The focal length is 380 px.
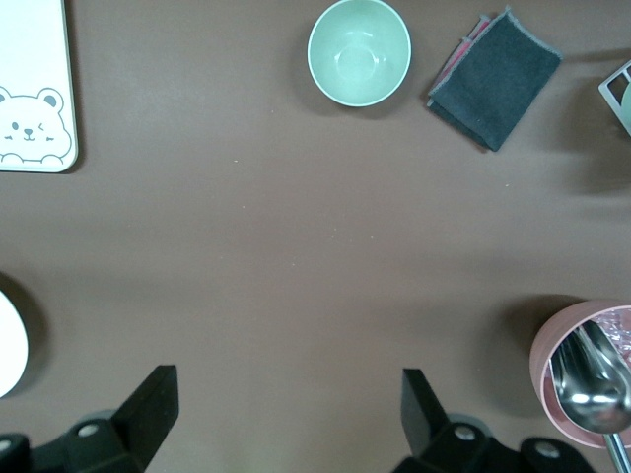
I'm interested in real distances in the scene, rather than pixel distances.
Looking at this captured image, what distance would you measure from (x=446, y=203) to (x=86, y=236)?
1.698 ft

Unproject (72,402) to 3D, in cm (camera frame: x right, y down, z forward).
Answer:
(-39.4, 26.4, 60.6)

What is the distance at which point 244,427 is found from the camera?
605mm

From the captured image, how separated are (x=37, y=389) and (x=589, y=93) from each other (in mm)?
916

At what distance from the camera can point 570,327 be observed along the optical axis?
18.28 inches

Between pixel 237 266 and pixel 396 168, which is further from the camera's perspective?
pixel 237 266

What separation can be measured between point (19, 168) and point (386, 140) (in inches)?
20.28

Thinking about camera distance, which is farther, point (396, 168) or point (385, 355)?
point (385, 355)

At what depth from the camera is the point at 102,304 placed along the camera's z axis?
572 mm

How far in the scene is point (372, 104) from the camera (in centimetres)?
50.4

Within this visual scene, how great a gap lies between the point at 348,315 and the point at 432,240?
16.2 cm

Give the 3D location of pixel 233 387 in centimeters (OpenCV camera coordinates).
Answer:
(-13.2, 23.3, 59.2)

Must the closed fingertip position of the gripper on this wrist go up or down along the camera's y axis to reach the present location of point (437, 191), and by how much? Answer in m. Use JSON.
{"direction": "up", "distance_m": 0.123}

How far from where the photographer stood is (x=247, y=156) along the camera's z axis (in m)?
0.522

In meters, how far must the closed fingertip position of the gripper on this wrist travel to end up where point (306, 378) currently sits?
0.449

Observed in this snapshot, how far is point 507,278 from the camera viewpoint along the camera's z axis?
544 mm

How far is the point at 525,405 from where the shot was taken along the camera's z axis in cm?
58.2

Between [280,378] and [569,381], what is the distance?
40.3cm

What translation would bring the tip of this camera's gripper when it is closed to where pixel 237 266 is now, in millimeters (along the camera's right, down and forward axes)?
(-106, -18, 389)

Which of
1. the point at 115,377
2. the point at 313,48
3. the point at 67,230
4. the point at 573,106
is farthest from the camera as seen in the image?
the point at 115,377

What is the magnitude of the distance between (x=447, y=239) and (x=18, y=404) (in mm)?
719

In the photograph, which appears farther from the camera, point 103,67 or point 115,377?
point 115,377

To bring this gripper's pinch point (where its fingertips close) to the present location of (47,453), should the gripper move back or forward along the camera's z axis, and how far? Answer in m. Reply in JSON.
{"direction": "back", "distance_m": 0.061}

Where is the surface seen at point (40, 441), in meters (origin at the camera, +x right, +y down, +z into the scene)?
(-0.455, 0.335, 0.621)

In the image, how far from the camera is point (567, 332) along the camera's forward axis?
46.4cm

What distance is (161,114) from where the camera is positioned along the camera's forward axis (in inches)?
20.27

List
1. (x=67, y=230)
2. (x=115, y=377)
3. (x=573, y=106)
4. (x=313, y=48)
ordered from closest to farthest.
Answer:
(x=313, y=48), (x=573, y=106), (x=67, y=230), (x=115, y=377)
